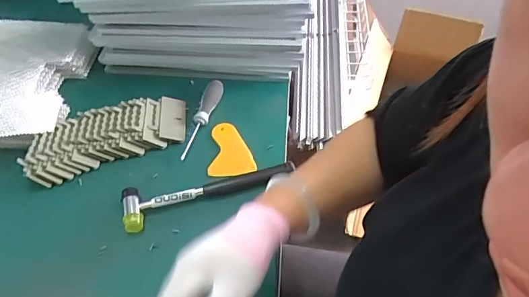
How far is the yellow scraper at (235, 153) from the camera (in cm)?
63.4
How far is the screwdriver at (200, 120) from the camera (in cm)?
65.9
